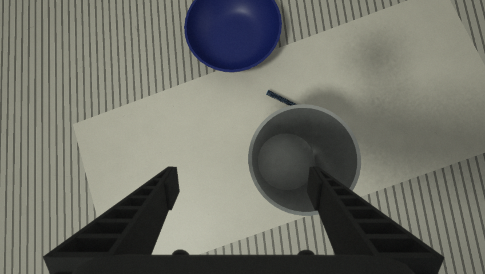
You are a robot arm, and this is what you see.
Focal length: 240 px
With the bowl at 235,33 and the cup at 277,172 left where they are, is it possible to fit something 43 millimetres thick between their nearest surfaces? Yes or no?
Yes

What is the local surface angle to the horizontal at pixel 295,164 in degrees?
0°

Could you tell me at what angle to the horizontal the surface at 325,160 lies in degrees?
87°

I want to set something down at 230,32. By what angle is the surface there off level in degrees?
0°

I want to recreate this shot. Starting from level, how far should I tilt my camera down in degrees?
82°

